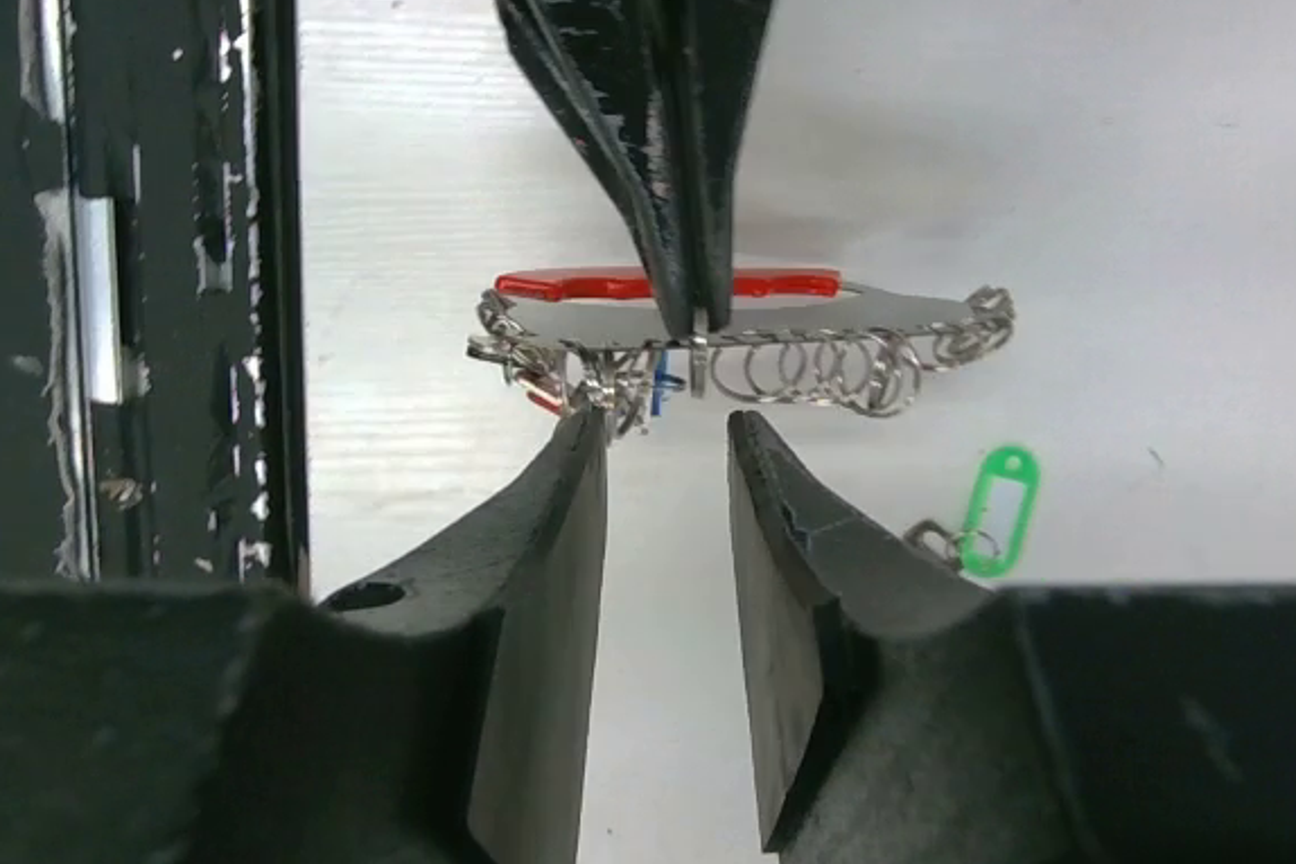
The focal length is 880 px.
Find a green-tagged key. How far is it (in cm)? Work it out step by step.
Location: (1008, 481)
Edges: (968, 504), (1027, 518)
Size in pixels = sqrt((1027 - 968)**2 + (518 - 504)**2) = 61 px
Real size ~ 2.3 cm
Distance = focal length * real size / size in pixels = 880 * 2.3 / 61 = 33.2 cm
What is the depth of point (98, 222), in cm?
29.2
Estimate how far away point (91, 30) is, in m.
0.286
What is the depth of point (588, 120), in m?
0.147
